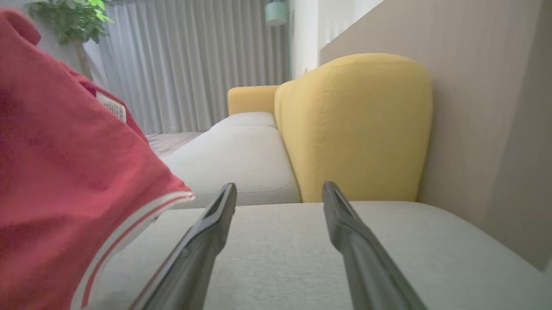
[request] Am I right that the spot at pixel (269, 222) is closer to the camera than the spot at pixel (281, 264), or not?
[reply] no
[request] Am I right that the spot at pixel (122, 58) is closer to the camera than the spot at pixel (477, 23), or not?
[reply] no
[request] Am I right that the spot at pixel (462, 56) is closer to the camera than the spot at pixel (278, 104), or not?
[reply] yes
